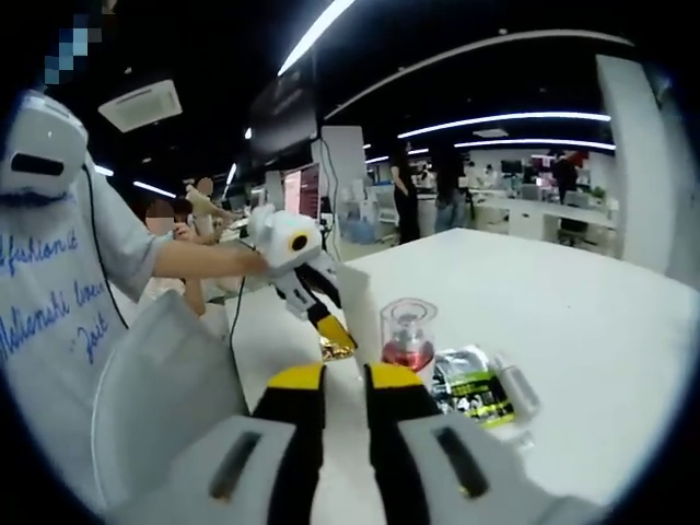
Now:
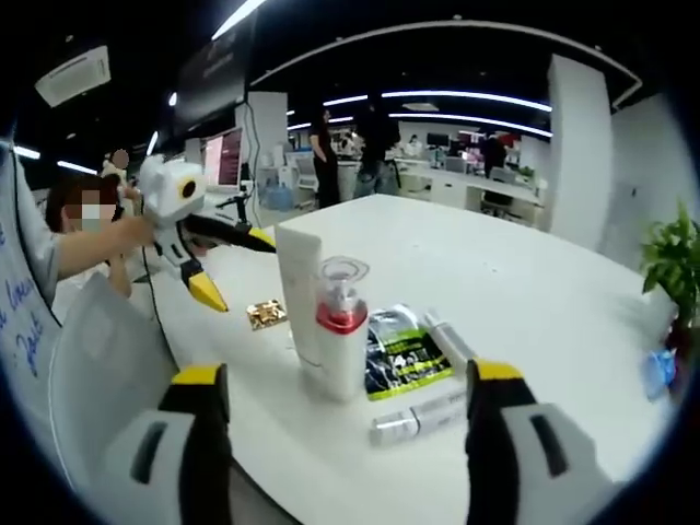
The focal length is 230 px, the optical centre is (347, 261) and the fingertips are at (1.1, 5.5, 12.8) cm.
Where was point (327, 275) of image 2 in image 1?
[396, 316]
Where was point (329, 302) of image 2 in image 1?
[396, 343]
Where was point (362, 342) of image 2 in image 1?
[427, 383]
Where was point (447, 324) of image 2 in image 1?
[516, 367]
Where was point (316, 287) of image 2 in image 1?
[384, 327]
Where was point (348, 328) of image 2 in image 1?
[413, 369]
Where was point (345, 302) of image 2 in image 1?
[411, 343]
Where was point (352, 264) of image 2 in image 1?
[421, 305]
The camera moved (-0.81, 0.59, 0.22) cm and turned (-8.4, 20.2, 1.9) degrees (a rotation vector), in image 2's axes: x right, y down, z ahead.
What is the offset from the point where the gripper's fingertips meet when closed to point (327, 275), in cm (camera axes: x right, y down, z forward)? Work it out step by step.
In image 1: (396, 316)
Lens distortion: too large to triangulate
Depth by eye ≈ 17.3 cm
Right of the camera = (x − centre x) × depth ÷ focal length = (327 − 347) × 17.3 ÷ 230 = -1.5 cm
Down from the camera = (y − centre y) × depth ÷ focal length = (275 − 261) × 17.3 ÷ 230 = 1.1 cm
Offset = (right, down, depth) − fingertips = (-1.5, 1.1, 17.3) − (1.1, 5.5, 12.8) = (-2.6, -4.4, 4.5) cm
Is that point where the fingertips would close? no
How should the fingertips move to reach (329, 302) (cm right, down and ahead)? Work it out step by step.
In image 1: (396, 343)
Lens distortion: too large to triangulate
Depth by eye ≈ 17.9 cm
Right of the camera = (x − centre x) × depth ÷ focal length = (329 − 347) × 17.9 ÷ 230 = -1.4 cm
Down from the camera = (y − centre y) × depth ÷ focal length = (302 − 261) × 17.9 ÷ 230 = 3.2 cm
Offset = (right, down, depth) − fingertips = (-1.4, 3.2, 17.9) − (1.1, 5.5, 12.8) = (-2.5, -2.3, 5.1) cm
Is that point where the fingertips would close? no
